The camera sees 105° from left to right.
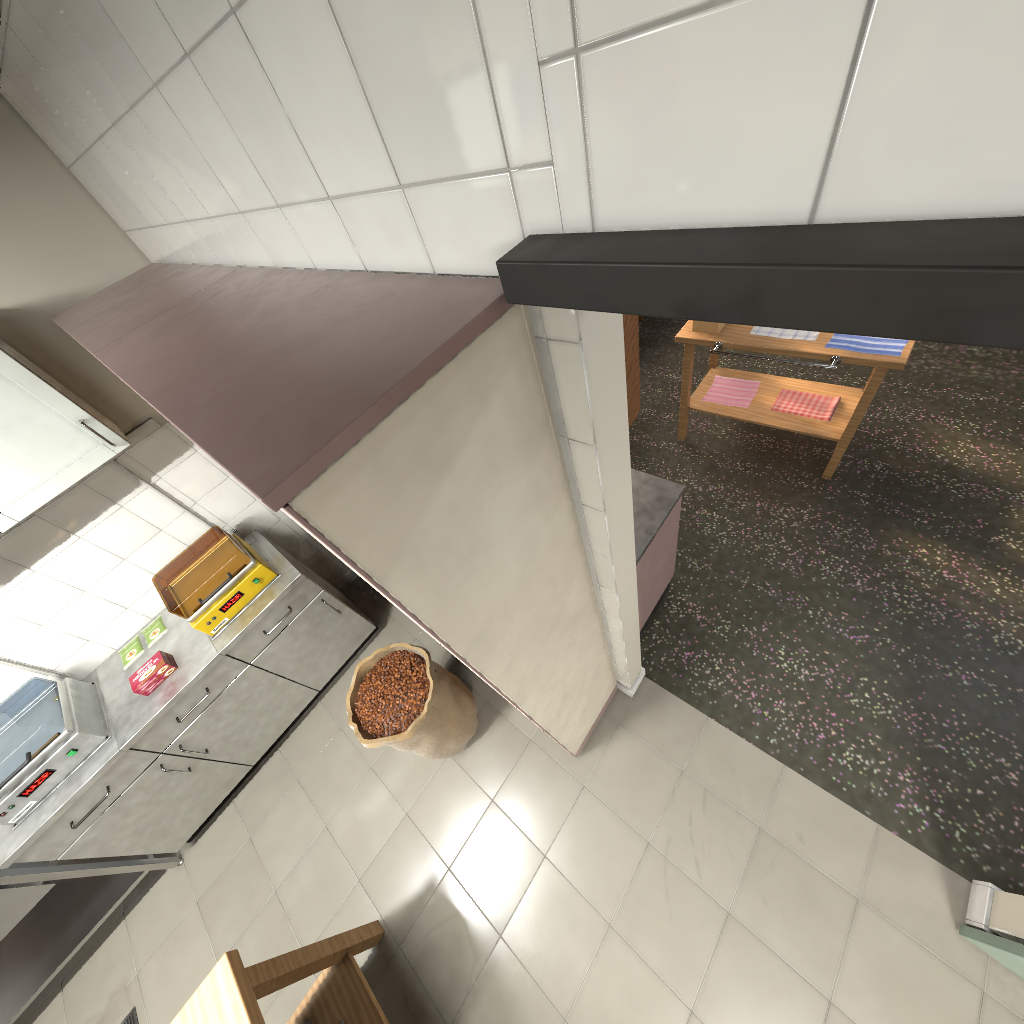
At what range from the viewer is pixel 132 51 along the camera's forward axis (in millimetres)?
701

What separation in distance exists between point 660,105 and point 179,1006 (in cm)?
345.3

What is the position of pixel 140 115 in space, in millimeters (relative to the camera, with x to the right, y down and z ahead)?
(-801, -855, 844)

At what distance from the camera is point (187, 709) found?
6.185 ft

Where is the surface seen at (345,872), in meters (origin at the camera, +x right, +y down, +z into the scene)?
(-0.832, 1.802, 1.956)

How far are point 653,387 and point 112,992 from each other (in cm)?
500.9

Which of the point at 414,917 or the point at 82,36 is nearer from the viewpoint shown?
the point at 82,36

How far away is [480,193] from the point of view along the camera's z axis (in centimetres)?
48.1

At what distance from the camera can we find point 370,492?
1.529 feet

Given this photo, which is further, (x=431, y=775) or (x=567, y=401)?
(x=431, y=775)

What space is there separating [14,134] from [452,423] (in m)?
2.148

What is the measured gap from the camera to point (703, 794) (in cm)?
177.1

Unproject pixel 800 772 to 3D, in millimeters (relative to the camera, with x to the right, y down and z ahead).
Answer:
(1274, 1151, 1728)

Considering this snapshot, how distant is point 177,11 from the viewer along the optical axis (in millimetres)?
567

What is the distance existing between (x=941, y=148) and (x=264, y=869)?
3200mm

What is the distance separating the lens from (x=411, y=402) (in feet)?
1.521

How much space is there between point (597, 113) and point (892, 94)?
8.47 inches

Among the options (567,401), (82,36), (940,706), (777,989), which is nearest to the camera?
(567,401)

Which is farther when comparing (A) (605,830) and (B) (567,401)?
(A) (605,830)

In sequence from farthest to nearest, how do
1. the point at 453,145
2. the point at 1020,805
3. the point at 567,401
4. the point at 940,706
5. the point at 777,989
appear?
1. the point at 940,706
2. the point at 1020,805
3. the point at 777,989
4. the point at 567,401
5. the point at 453,145

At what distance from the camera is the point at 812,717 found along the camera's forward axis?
183.1 cm

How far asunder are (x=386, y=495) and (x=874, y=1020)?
2354 millimetres

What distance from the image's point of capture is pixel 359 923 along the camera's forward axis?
5.978 ft
